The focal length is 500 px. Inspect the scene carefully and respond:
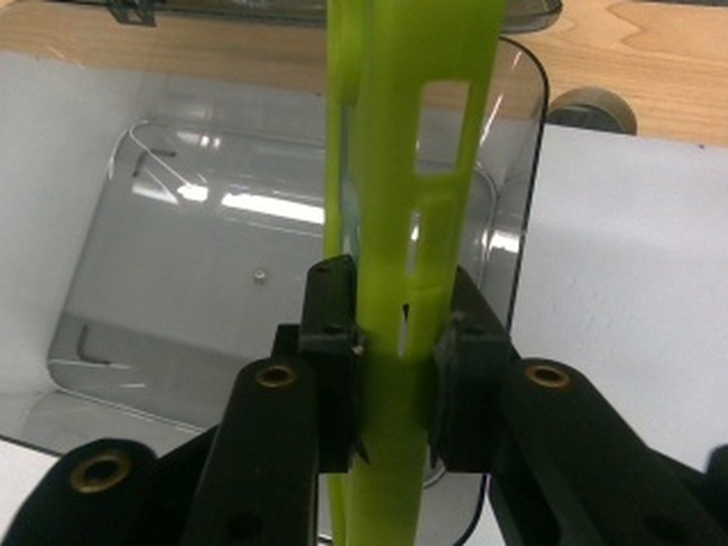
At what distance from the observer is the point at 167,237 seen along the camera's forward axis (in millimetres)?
274

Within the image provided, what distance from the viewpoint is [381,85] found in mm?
63

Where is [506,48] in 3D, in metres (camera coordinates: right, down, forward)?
(0.048, -0.077, 0.171)

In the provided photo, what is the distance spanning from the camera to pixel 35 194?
240mm

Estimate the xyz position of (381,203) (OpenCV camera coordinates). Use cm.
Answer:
(0.2, -1.0, 7.1)

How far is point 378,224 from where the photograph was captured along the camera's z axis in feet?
0.239

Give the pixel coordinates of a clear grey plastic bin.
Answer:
[1, 283]

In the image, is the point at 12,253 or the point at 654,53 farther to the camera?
the point at 654,53

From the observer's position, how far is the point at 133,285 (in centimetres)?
27.0

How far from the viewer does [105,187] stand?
28.7 cm

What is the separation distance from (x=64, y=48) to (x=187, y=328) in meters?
0.149

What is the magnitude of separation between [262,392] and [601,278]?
8.69 inches

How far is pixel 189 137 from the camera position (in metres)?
0.287

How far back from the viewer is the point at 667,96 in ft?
0.931

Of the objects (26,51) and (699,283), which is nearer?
(26,51)

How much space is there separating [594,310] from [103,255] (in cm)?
26.4

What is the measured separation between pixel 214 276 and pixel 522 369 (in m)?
0.218

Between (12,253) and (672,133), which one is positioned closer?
(12,253)
